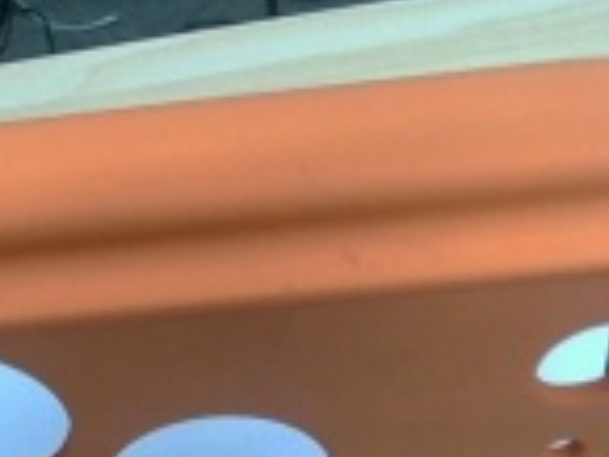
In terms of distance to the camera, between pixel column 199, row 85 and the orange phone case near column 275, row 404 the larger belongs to pixel column 199, row 85.
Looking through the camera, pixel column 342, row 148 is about 0.055 meters away.
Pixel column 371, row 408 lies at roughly 0.064 meters from the camera.
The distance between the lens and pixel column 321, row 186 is 0.054 meters.
